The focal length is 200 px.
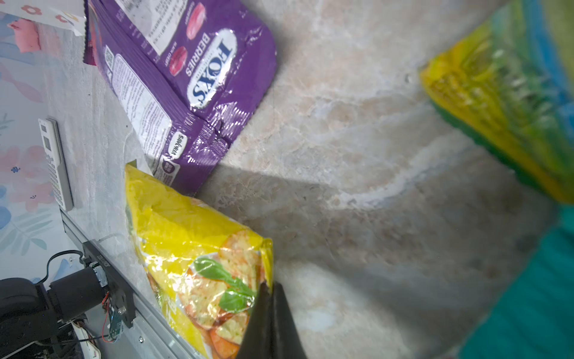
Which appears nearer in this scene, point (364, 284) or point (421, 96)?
point (421, 96)

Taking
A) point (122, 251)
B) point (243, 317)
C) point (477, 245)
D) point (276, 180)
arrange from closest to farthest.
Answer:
point (477, 245) < point (243, 317) < point (276, 180) < point (122, 251)

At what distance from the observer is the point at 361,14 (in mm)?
78

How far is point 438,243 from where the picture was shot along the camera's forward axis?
7.7 centimetres

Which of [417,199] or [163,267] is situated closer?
[417,199]

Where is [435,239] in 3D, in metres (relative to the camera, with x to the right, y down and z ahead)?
(0.062, 0.022, 0.077)

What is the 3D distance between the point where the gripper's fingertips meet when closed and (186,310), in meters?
0.050

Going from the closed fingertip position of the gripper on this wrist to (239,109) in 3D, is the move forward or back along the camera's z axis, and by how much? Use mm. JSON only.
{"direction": "forward", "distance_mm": 20}

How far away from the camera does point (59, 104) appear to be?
1.130 ft

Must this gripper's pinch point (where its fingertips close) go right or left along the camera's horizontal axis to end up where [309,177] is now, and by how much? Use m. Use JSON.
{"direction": "right", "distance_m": 0.017}

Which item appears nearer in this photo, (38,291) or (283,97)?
(283,97)

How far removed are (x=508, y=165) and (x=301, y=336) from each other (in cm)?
8.4

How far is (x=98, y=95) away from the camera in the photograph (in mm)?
241

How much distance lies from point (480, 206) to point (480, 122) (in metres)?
0.030

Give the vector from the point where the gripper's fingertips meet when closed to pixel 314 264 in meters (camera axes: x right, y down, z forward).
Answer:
(0.021, -0.007, 0.015)

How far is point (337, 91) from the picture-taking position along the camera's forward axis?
0.289 feet

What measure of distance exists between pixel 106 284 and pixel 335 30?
1.475ft

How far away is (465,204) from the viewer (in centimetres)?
7.1

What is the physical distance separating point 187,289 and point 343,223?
0.086 meters

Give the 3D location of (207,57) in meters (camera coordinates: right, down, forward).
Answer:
(-0.037, -0.063, 0.112)

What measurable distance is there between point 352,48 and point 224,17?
0.222 ft

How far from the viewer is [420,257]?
8.1 cm

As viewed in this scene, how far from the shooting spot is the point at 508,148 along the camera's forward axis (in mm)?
56

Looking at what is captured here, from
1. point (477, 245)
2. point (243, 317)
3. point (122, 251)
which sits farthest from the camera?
point (122, 251)

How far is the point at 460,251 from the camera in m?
0.074

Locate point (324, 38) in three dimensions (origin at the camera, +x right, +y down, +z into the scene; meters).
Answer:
(0.022, -0.057, 0.087)

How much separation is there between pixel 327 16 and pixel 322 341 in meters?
0.114
